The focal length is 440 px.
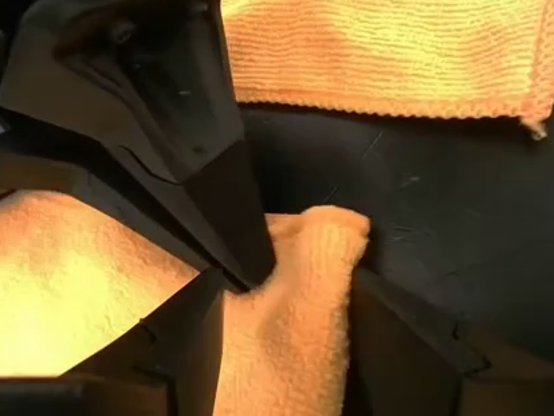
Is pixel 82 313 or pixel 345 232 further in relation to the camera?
pixel 82 313

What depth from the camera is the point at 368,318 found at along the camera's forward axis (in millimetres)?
93

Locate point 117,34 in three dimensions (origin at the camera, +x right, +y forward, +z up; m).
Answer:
(-0.036, 0.095, 0.039)

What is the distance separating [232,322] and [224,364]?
12 mm

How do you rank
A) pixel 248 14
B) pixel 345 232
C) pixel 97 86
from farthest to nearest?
pixel 248 14 → pixel 345 232 → pixel 97 86

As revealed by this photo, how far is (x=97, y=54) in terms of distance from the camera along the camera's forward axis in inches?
3.74

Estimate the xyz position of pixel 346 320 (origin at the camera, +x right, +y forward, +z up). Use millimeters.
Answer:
(18, 113, -29)

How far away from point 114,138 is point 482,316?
0.318 ft

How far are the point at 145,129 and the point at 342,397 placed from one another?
0.084 meters

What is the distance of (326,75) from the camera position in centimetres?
13.1

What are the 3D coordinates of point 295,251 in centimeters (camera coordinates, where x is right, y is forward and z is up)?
(0.5, 12.4, -1.2)

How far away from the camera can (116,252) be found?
0.498 feet

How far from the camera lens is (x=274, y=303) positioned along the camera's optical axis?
12.4 cm

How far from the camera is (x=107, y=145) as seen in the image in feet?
0.359

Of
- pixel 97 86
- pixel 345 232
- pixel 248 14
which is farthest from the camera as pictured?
pixel 248 14

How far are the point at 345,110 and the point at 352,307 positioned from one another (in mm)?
58

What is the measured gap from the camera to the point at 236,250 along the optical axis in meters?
0.121

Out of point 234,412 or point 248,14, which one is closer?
point 234,412

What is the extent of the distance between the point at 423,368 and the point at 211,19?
98 millimetres

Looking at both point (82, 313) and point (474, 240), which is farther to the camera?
point (82, 313)

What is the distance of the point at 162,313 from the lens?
76 mm

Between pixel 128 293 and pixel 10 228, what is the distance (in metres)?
0.075

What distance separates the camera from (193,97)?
116mm
